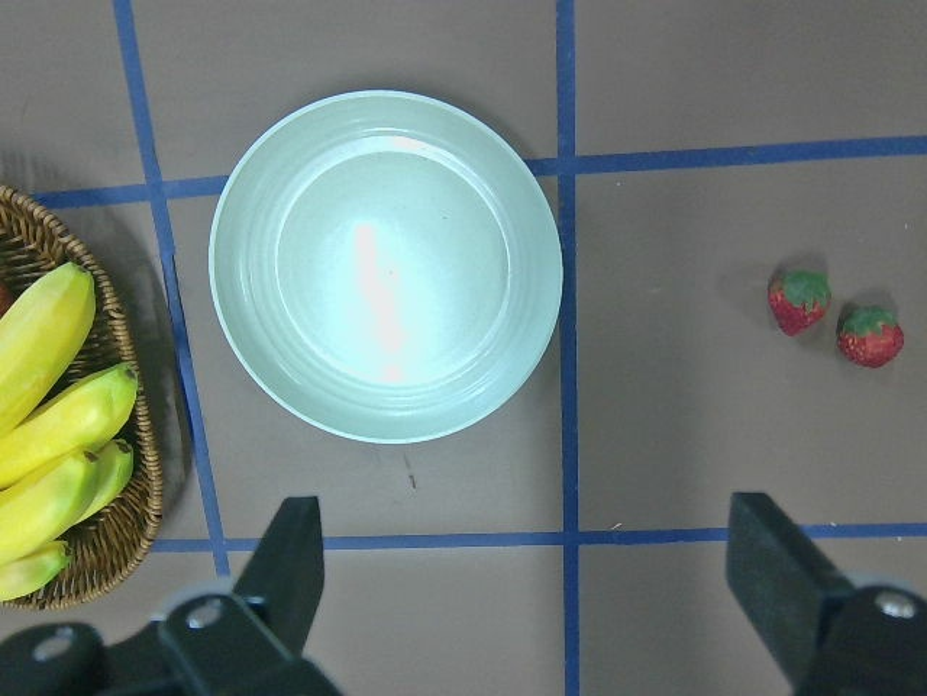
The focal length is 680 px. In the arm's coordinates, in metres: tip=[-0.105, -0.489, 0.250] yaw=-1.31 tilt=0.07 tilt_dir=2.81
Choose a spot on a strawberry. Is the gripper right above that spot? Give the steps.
Strawberry: at (871, 337)
Going straight down, the gripper lands at: (519, 307)
Offset right in the picture ≈ 0.191 m
Offset up in the picture ≈ -0.015 m
Picture right, in the arm's axes = (cos(yaw), sin(yaw)) = (cos(-1.31), sin(-1.31)) = (0.258, -0.966)
Picture up, in the arm's axes = (-sin(yaw), cos(yaw)) = (0.966, 0.258)
Move = offset right × picture right + offset up × picture up = 0.191 × (0.258, -0.966) + (-0.015) × (0.966, 0.258) = (0.035, -0.188) m
Goal = tip + move = (-0.105, -0.489) + (0.035, -0.188) = (-0.070, -0.677) m
Distance to move = √(0.035² + (-0.188)²) = 0.191 m
Lined up (within 0.02 m)? 0.191 ≥ 0.02, so no
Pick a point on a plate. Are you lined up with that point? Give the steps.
Plate: at (387, 264)
Going straight down, the gripper lands at: (519, 307)
Offset right in the picture ≈ -0.076 m
Offset up in the picture ≈ 0.024 m
Picture right, in the arm's axes = (cos(yaw), sin(yaw)) = (cos(-1.31), sin(-1.31)) = (0.258, -0.966)
Picture up, in the arm's axes = (-sin(yaw), cos(yaw)) = (0.966, 0.258)
Move = offset right × picture right + offset up × picture up = -0.076 × (0.258, -0.966) + 0.024 × (0.966, 0.258) = (0.004, 0.080) m
Goal = tip + move = (-0.105, -0.489) + (0.004, 0.080) = (-0.101, -0.409) m
Distance to move = √(0.004² + 0.080²) = 0.080 m
Lined up (within 0.02 m)? 0.080 ≥ 0.02, so no
